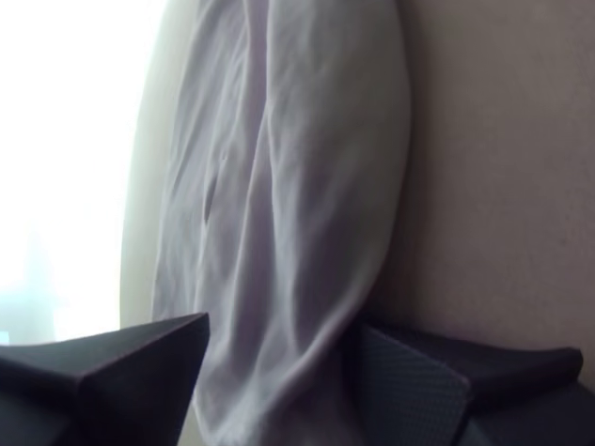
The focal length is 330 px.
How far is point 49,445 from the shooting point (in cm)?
2.7

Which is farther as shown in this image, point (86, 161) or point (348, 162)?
point (86, 161)

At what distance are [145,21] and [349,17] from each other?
66.6 cm

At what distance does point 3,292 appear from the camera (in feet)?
1.355

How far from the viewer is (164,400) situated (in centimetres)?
6.7

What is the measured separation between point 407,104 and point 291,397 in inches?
3.78

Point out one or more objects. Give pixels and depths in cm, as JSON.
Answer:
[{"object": "grey t-shirt", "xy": [322, 159], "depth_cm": 9.6}]

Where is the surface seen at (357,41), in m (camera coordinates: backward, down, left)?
(-0.091, -0.058, -0.020)

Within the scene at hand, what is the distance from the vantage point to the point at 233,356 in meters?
0.124

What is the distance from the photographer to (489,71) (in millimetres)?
70

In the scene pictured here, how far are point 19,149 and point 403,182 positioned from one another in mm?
650

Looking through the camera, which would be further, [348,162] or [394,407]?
[348,162]

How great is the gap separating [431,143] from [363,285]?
44 mm

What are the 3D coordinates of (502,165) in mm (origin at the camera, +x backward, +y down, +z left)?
(-68, -15, -51)

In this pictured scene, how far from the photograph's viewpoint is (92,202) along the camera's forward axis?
523 millimetres

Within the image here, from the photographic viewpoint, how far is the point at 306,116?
0.319ft

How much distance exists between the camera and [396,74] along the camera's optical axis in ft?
0.291
